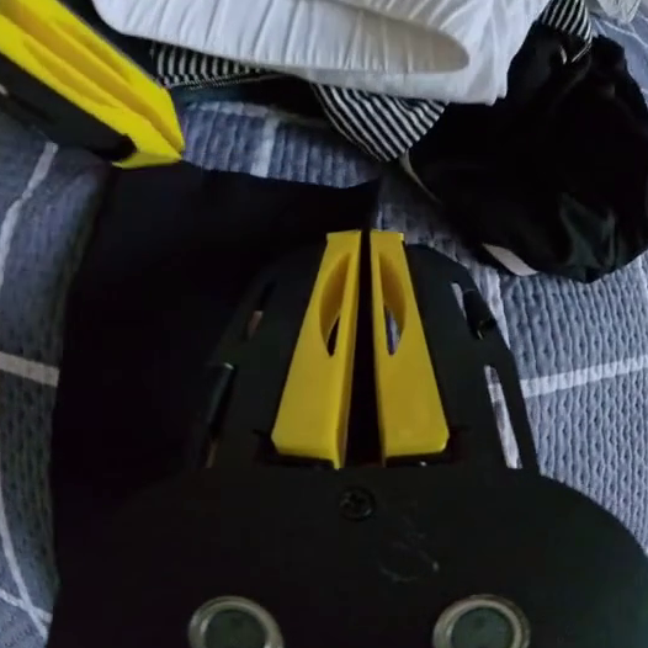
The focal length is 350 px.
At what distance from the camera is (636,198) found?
0.161 meters

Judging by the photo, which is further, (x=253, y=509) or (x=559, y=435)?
(x=559, y=435)

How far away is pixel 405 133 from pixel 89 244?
210mm

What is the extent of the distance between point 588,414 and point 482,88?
0.240 m

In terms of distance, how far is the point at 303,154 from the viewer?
0.699 ft

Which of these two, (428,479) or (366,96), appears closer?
(428,479)

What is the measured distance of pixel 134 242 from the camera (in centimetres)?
19.0

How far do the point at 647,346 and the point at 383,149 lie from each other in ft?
0.920

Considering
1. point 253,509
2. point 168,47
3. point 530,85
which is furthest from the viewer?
point 530,85

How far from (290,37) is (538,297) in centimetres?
23.0

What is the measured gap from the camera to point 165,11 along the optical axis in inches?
4.75

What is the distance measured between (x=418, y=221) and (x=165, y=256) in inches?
6.25

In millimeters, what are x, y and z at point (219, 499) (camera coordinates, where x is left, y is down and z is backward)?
(18, 30, -55)

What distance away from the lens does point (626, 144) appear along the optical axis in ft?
0.510

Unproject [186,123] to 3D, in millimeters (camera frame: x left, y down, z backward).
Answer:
(100, -130, -204)

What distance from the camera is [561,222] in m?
0.172

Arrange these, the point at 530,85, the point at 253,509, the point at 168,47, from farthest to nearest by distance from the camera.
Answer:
the point at 530,85, the point at 168,47, the point at 253,509

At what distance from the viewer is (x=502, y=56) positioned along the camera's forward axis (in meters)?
0.141

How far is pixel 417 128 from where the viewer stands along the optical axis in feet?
0.616

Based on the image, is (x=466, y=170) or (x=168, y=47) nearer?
(x=168, y=47)

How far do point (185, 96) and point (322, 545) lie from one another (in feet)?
0.802

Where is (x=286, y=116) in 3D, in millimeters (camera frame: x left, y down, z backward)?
(31, -143, -215)

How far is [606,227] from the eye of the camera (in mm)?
172
